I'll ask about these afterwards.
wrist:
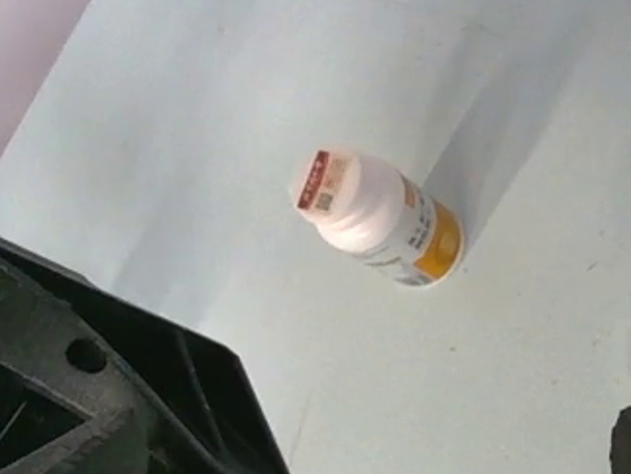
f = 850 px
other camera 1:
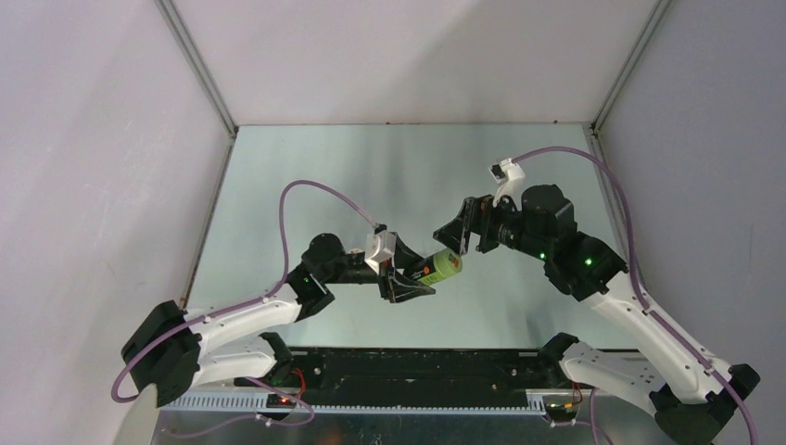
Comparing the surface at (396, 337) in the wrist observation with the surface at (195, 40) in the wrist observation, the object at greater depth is the surface at (195, 40) in the wrist observation.
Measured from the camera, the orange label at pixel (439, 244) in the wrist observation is 45.1 centimetres away.
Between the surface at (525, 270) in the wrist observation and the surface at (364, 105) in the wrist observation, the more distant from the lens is the surface at (364, 105) in the wrist observation.
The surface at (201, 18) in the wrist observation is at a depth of 66.9 centimetres.
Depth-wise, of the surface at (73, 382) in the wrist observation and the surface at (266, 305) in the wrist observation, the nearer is the surface at (73, 382) in the wrist observation.
